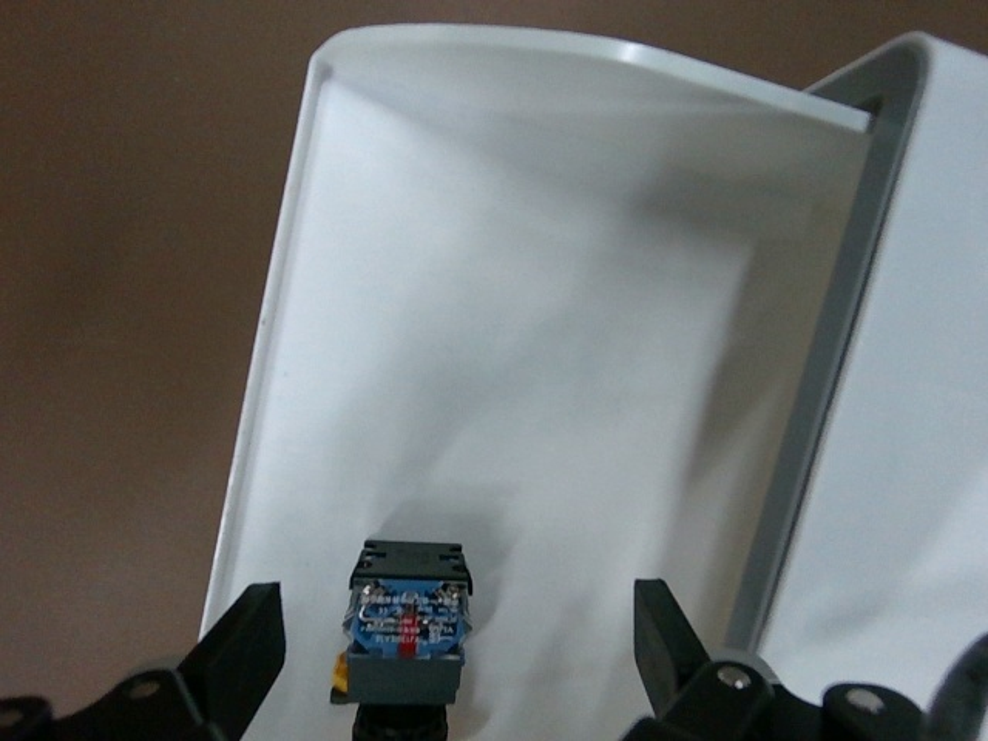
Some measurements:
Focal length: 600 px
The gripper's remaining advance to be level with the button @ (x=406, y=624) is 0.2in.
The approach-axis offset between the TCP and the drawer @ (x=286, y=295) is 1.1in.
Aligning the fingers with the button @ (x=406, y=624), as seen in the wrist camera, takes a vertical move of 0.5in down.
To be in line with the drawer @ (x=286, y=295), the fingertips should slide 2.1in left.
In the wrist camera frame, the gripper points at the drawer @ (x=286, y=295) by going up.
